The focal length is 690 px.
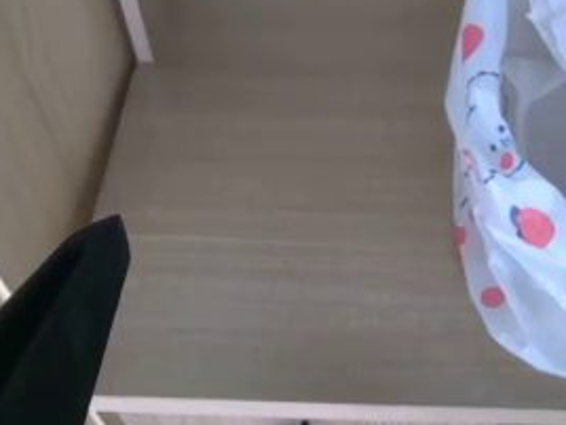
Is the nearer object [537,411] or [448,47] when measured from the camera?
[537,411]

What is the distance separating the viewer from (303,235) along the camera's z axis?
0.543 m

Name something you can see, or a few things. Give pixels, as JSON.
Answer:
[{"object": "bag", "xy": [562, 168]}]

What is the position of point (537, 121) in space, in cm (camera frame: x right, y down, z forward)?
(22.2, -7.8, 60.1)

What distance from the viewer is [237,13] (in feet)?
2.334

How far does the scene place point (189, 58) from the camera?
67.4 centimetres

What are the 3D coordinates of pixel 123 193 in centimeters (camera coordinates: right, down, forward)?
(-12.6, -1.4, 57.5)

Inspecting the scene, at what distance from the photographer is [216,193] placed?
57.2 cm

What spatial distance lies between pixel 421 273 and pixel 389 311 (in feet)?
0.137

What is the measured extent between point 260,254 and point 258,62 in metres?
0.217

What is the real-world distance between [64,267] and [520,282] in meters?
0.383

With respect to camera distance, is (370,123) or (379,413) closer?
(379,413)

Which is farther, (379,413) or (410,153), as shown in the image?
(410,153)

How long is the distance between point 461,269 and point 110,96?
1.099 ft

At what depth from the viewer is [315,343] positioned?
48.5 centimetres

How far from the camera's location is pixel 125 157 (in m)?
0.600

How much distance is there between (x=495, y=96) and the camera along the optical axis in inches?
16.85

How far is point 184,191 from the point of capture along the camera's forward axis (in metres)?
0.575
